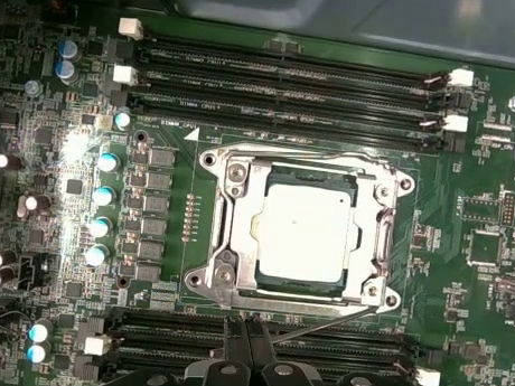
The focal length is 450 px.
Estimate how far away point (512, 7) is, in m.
0.161
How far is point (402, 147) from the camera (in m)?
0.213
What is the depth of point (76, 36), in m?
0.202
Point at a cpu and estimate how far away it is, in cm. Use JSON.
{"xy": [305, 233], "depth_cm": 20.3}
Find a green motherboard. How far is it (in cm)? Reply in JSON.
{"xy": [494, 236], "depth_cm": 21.9}
